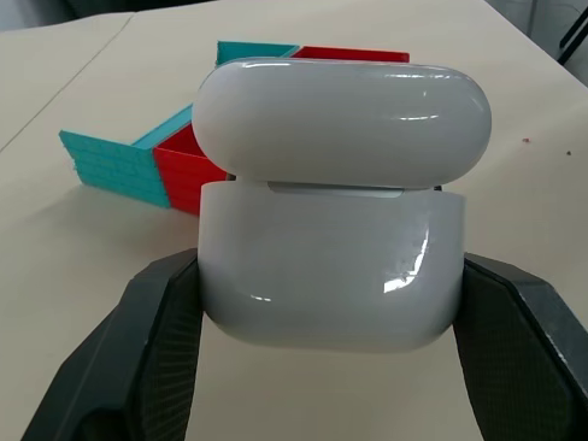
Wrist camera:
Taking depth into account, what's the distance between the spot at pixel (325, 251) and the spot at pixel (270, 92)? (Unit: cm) 3.0
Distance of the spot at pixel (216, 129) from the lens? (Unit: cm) 8.4
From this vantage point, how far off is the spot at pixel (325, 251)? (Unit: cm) 8.6
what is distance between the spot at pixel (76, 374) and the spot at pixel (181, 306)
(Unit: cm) 2.1
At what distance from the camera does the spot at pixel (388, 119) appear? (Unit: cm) 8.1
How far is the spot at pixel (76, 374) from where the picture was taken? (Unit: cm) 6.2
